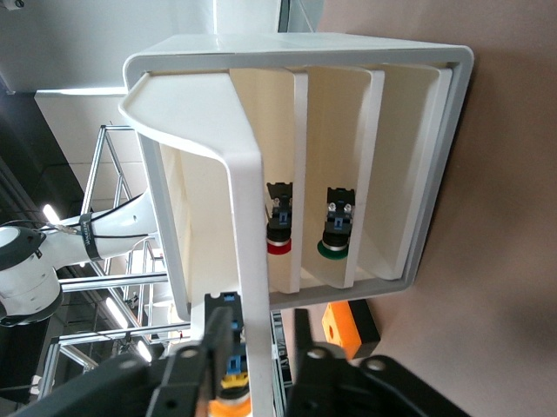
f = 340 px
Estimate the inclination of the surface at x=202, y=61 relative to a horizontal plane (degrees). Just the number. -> 89
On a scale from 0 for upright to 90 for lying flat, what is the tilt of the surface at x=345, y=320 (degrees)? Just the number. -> 15
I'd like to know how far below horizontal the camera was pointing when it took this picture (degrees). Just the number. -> 11
